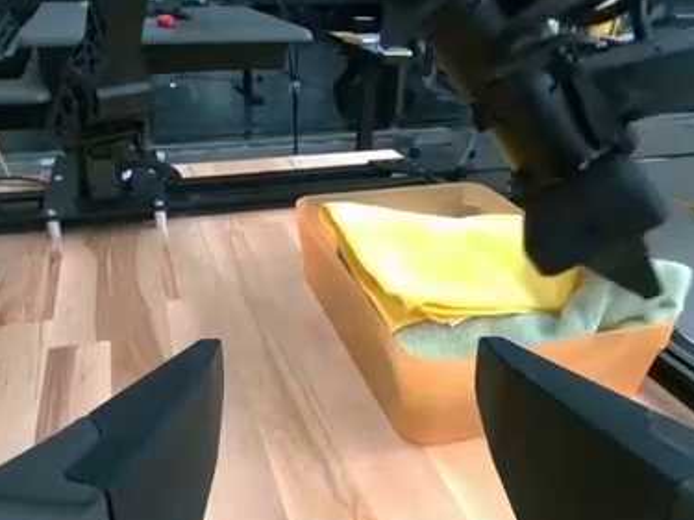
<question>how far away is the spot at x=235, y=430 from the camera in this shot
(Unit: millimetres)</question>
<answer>352</answer>
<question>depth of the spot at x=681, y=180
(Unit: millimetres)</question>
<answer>3557</answer>
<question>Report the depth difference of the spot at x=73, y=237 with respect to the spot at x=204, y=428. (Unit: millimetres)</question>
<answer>482</answer>
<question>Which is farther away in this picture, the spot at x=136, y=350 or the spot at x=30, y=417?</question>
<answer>spot at x=136, y=350</answer>
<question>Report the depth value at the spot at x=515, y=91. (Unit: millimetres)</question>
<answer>335</answer>
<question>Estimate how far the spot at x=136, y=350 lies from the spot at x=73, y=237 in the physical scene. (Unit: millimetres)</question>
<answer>213</answer>
